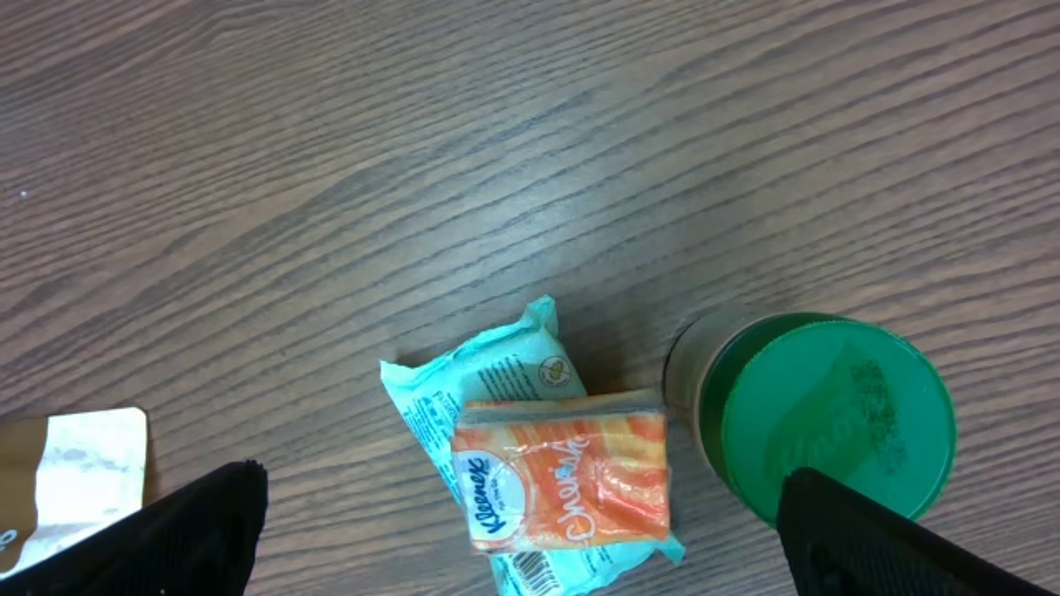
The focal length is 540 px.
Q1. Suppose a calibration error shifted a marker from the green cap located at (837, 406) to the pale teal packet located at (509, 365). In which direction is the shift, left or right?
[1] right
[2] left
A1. 2

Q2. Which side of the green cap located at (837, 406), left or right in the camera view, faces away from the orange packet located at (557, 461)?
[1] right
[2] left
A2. 1

